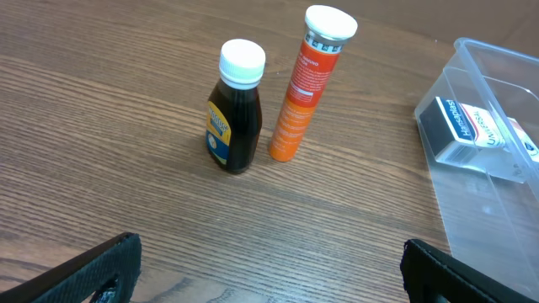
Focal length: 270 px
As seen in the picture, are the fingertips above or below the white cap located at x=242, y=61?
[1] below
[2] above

1

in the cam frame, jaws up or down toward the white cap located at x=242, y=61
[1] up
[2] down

1

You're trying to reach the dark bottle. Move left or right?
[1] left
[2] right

1

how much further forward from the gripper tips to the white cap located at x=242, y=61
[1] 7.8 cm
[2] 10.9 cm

2

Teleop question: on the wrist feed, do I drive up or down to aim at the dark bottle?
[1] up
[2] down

1

